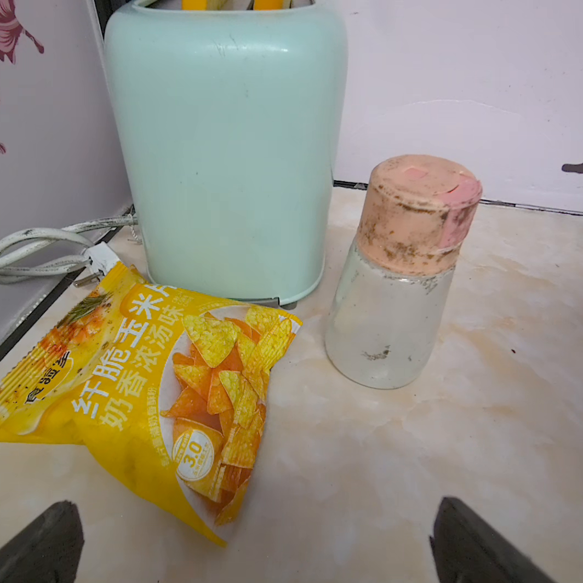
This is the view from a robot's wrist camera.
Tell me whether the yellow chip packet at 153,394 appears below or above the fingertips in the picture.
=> above
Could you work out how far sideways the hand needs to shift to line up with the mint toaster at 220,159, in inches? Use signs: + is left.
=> +0.6
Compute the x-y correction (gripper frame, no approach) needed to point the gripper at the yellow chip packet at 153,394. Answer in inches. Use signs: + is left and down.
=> (+1.8, +0.8)
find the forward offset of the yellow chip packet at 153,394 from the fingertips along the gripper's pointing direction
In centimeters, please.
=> 7.6
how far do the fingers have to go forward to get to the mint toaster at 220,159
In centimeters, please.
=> 14.0
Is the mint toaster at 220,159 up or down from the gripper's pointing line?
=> up
